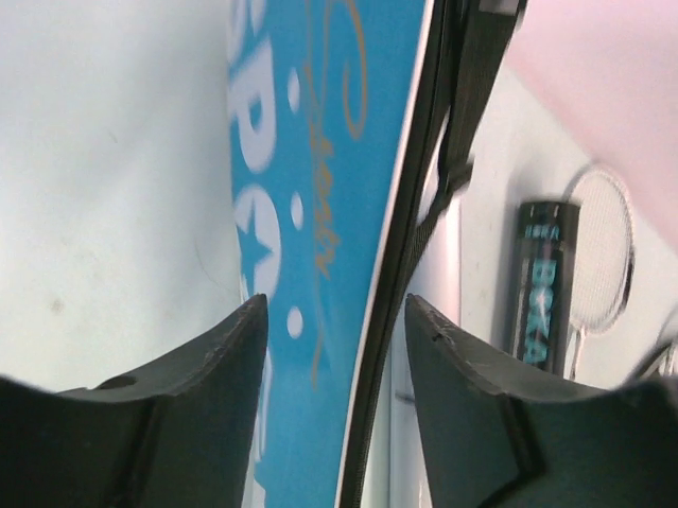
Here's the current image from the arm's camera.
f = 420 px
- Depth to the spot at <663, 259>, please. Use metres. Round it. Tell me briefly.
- The spot at <663, 259> appears at a camera distance of 0.70 m.
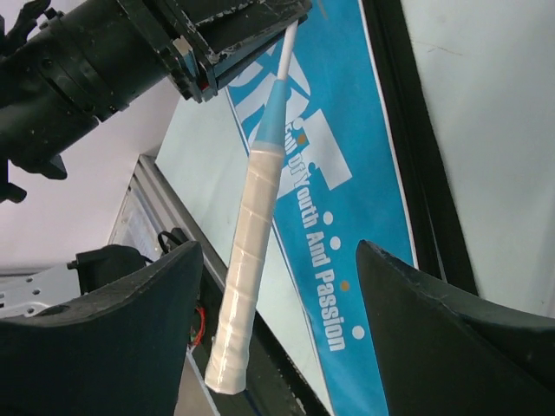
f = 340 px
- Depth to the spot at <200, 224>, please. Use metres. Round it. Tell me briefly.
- The spot at <200, 224> appears at a camera distance of 0.48 m.
